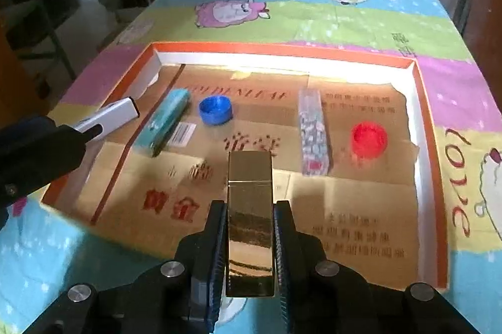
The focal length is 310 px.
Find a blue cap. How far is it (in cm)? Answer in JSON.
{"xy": [216, 109], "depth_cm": 27.9}
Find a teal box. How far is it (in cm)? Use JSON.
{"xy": [170, 124], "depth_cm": 27.1}
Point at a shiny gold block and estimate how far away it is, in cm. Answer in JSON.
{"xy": [250, 222], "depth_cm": 11.2}
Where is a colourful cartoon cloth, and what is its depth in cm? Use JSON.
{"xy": [483, 98], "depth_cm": 27.8}
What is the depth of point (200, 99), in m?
0.31
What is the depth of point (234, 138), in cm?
26.3
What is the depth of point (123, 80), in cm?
30.0
